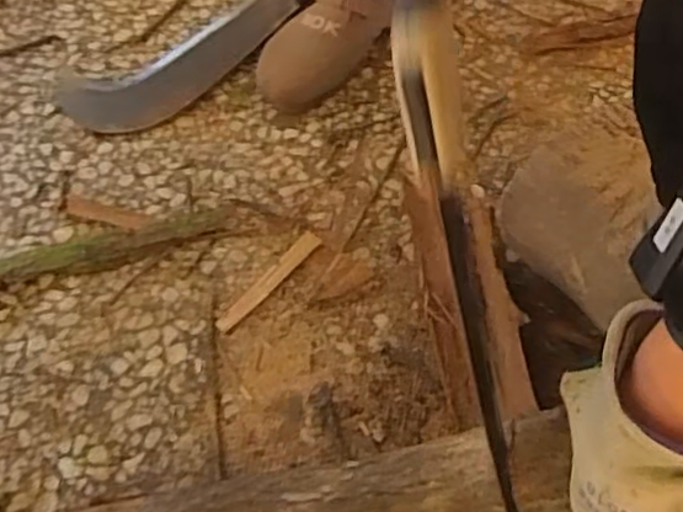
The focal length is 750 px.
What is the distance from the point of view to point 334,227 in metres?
0.673

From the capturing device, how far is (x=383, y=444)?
0.573 m

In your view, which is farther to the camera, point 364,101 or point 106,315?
point 364,101

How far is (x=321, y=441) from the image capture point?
1.908ft

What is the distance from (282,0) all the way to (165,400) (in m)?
0.413

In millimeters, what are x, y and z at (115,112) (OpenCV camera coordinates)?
(-207, -142, 760)

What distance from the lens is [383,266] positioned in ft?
2.130

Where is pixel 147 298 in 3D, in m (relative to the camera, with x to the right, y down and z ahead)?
(-0.147, 0.028, 0.656)

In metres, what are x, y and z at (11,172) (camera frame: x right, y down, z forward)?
(-0.280, -0.081, 0.732)

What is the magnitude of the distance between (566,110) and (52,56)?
51.6cm

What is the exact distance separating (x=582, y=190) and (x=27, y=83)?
1.829 feet

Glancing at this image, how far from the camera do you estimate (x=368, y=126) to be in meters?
0.725

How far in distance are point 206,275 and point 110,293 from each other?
0.240 feet

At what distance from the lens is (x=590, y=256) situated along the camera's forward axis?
48.6cm

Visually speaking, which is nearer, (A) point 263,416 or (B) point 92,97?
(A) point 263,416

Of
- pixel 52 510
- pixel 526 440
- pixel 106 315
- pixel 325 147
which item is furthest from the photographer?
pixel 325 147

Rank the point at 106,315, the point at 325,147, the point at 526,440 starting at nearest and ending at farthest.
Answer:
the point at 526,440, the point at 106,315, the point at 325,147

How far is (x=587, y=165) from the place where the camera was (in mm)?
497

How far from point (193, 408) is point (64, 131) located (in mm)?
308

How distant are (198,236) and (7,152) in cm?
20.3

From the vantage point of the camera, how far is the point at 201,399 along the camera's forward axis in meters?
0.610

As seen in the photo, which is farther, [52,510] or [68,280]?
[68,280]

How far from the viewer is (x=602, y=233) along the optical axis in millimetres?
481
